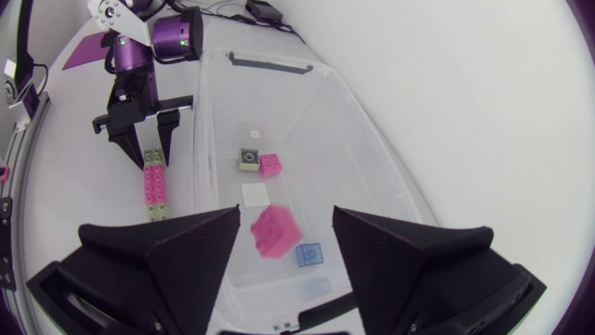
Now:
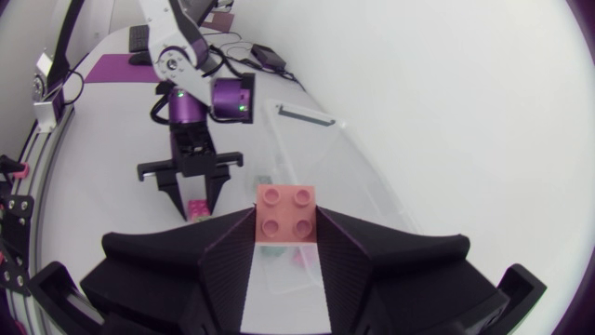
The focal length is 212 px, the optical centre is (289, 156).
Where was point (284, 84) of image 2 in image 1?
[279, 37]
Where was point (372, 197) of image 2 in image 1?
[361, 170]
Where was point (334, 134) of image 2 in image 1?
[315, 83]
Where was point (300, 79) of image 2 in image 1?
[299, 31]
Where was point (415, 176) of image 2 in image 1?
[429, 139]
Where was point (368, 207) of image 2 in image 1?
[356, 184]
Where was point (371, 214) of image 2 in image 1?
[359, 194]
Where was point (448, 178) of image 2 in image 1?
[468, 144]
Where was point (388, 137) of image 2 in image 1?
[397, 91]
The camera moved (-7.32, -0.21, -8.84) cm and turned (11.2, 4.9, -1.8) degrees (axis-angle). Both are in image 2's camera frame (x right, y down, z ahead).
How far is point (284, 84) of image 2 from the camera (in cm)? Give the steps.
In image 1: (279, 37)
Lens distortion: too large to triangulate
Depth ≈ 92.5 cm
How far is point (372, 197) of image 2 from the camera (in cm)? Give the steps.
In image 1: (361, 170)
Lens distortion: too large to triangulate
Depth ≈ 32.3 cm
